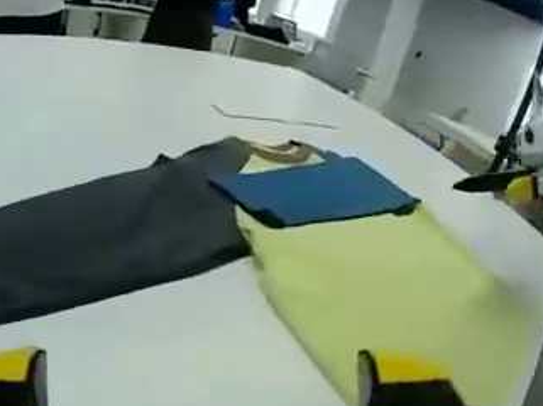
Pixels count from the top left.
Input: I'm trying to tell which is farther from the camera, the garment located at (386, 290) or the brown collar located at (276, 154). Answer in a sentence.
Output: It would be the brown collar.
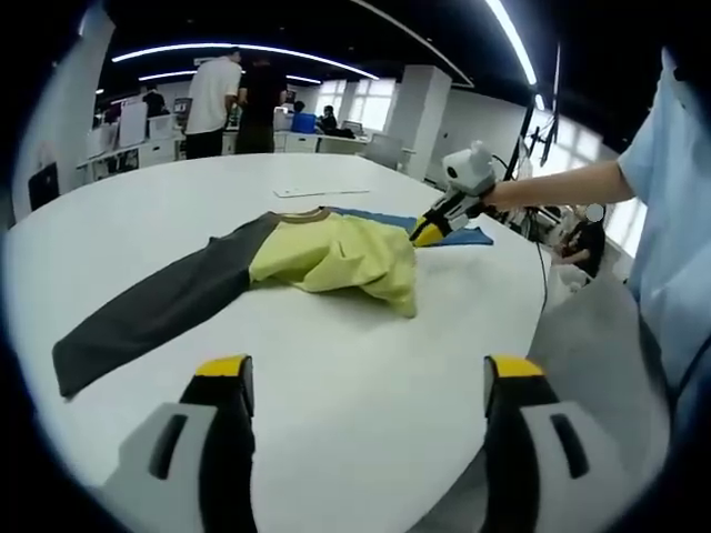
Input: I'm trying to tell which is farther from the camera, the brown ribbed collar located at (302, 215) or the large round white table located at (367, 389). Answer in a sentence.
Output: It would be the brown ribbed collar.
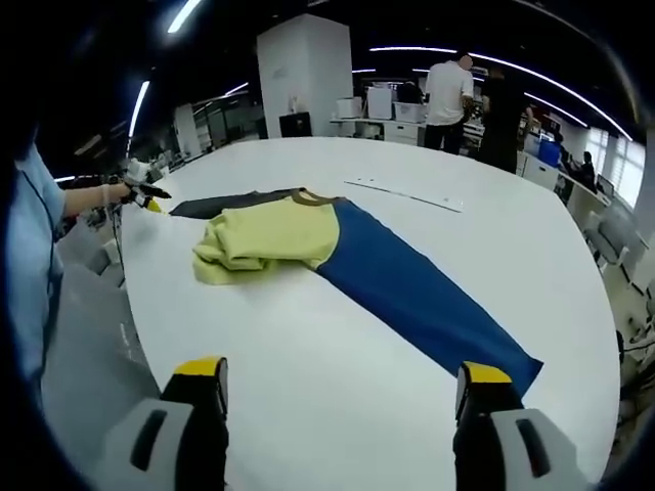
Input: I'm trying to tell which is farther from the camera, the point at (338, 185) or the point at (393, 333). Answer in a sentence.
Output: It would be the point at (338, 185).
